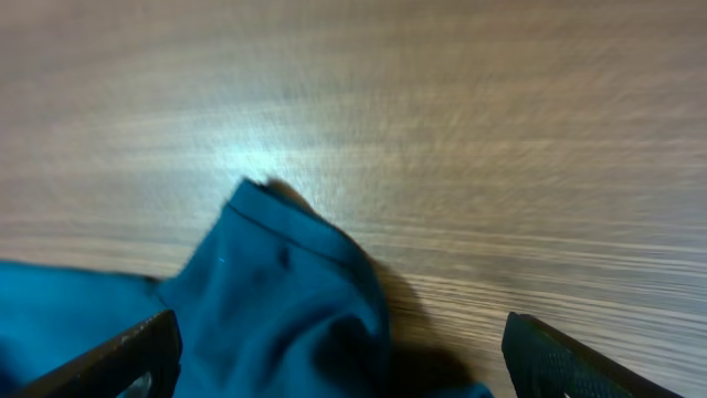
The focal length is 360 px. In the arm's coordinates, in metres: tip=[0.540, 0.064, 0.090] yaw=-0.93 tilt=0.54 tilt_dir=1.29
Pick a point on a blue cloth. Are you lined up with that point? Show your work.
Blue cloth: pixel (273, 296)
Going straight down, the gripper lands at: (414, 264)
Gap right in the image ≈ -0.080 m
Gap up in the image ≈ -0.023 m
Image right, in the arm's axes = (cos(yaw), sin(yaw)) = (cos(-0.93), sin(-0.93)) = (0.598, -0.802)
Image up, in the arm's axes = (-sin(yaw), cos(yaw)) = (0.802, 0.598)
Move = gap right × image right + gap up × image up = -0.080 × (0.598, -0.802) + (-0.023) × (0.802, 0.598) = (-0.066, 0.050) m
Goal = tip + move = (0.540, 0.064) + (-0.066, 0.050) = (0.474, 0.114) m
Length of the move = √((-0.066)² + 0.050²) = 0.083 m
Lined up (within 0.02 m)? 0.083 ≥ 0.02, so no
